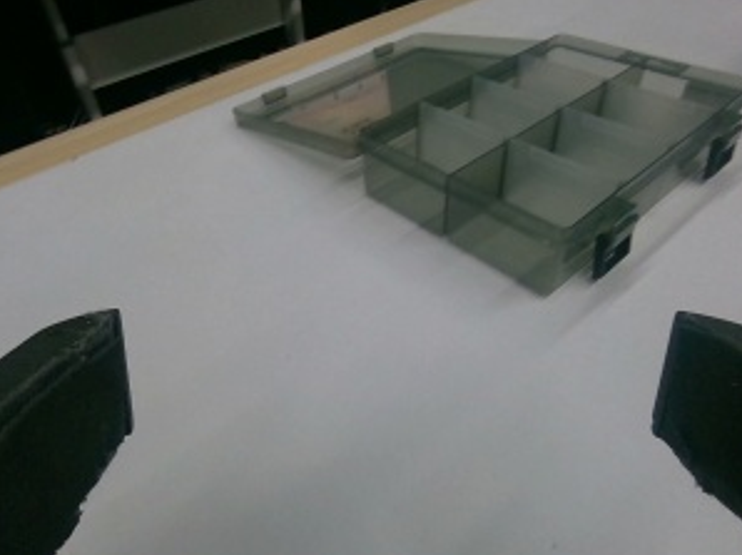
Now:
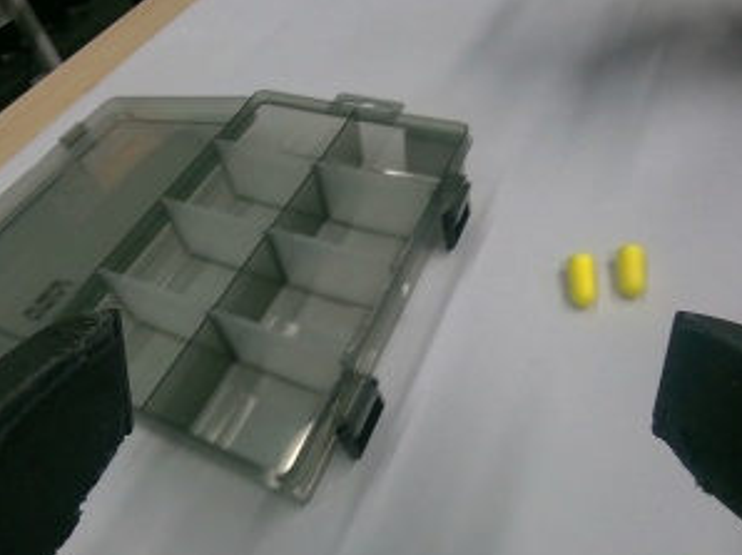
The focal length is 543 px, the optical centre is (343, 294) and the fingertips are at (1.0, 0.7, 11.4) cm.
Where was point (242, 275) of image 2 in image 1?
[537, 127]
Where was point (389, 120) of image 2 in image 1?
[674, 72]
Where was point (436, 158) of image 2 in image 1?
[715, 101]
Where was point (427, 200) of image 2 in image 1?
[706, 117]
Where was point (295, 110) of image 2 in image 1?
[584, 54]
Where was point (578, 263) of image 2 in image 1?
out of view
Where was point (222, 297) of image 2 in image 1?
[521, 134]
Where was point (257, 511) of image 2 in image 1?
[501, 292]
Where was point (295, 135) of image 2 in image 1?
[584, 67]
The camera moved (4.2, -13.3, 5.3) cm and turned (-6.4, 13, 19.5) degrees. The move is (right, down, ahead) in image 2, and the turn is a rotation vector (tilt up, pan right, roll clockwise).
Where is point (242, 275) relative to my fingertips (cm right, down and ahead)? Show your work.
In image 1: (537, 127)
Lens distortion: small
Without the rotation = (537, 127) rotated by (6.4, -13, -19.5) degrees = (338, 32)
Shift in y = 32 - 275 = -243 px
Pixels from centre = 32 - 294 = -262 px
Depth = (focal length * move down - pixels from centre * move ahead) / shift = (543 * (-13.3) - (-262) * 5.3) / (-243) = (-7221.9 - (-1388.6)) / (-243) = -5833.3 / (-243) = 24.0 cm
Right of the camera = (x - centre x) * depth / focal length = (242 - 343) * 24.0 / 543 = -4.5 cm
Down from the camera = (y - centre y) * depth / focal length = (275 - 294) * 24.0 / 543 = -0.8 cm
Offset = (right, down, depth) - fingertips = (-4.5, -0.8, 24.0) - (1.0, 0.7, 11.4) = (-5.5, -1.5, 12.6) cm
Between the fingers? no
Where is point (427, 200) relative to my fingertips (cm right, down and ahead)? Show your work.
In image 1: (706, 117)
Lens distortion: small
Without the rotation = (706, 117) rotated by (6.4, -13, -19.5) degrees = (482, -17)
Shift in y = -17 - 200 = -217 px
Pixels from centre = -17 - 294 = -311 px
Depth = (focal length * move down - pixels from centre * move ahead) / shift = (543 * (-13.3) - (-311) * 5.3) / (-217) = (-7221.9 - (-1648.3)) / (-217) = -5573.6 / (-217) = 25.7 cm
Right of the camera = (x - centre x) * depth / focal length = (427 - 343) * 25.7 / 543 = 4.0 cm
Down from the camera = (y - centre y) * depth / focal length = (200 - 294) * 25.7 / 543 = -4.4 cm
Offset = (right, down, depth) - fingertips = (4.0, -4.4, 25.7) - (1.0, 0.7, 11.4) = (3.0, -5.1, 14.3) cm
Between the fingers? no
